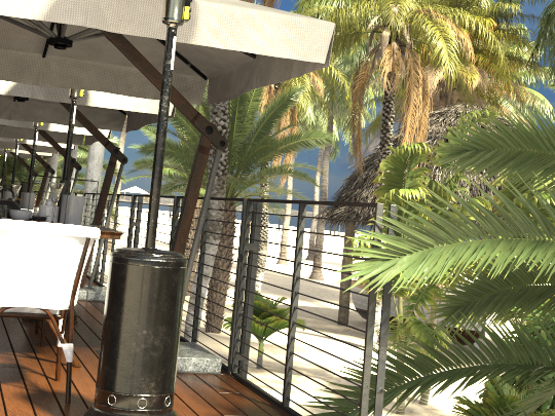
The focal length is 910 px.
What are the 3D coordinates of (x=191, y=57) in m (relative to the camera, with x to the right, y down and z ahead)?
(-0.59, -1.04, 6.21)

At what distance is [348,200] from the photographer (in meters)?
23.4

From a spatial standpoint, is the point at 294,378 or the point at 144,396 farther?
the point at 294,378

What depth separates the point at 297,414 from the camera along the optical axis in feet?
13.9

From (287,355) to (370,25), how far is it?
1756cm

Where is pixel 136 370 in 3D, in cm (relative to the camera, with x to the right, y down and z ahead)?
(-54, 61, 352)

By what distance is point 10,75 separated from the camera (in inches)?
244

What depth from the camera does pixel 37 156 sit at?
48.9 ft

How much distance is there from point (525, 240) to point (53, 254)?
2.00 m

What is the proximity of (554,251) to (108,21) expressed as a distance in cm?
215

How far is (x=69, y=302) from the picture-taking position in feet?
13.7

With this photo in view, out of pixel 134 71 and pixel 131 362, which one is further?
pixel 134 71

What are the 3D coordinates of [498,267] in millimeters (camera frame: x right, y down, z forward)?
(825, 219, 3437)

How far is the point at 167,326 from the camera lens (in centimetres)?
357

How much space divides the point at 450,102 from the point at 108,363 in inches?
1054

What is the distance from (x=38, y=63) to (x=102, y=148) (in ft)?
51.5

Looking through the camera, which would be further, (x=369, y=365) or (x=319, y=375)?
(x=319, y=375)

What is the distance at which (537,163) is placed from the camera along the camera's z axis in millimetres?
4733

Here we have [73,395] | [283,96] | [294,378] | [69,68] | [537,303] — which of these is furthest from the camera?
[283,96]

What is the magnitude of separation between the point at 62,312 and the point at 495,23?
25.6m

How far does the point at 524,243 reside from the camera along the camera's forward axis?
3.56 m

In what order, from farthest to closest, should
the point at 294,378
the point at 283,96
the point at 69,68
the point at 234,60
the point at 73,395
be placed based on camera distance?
the point at 283,96 > the point at 294,378 > the point at 69,68 > the point at 234,60 > the point at 73,395

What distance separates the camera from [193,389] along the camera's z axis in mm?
4691
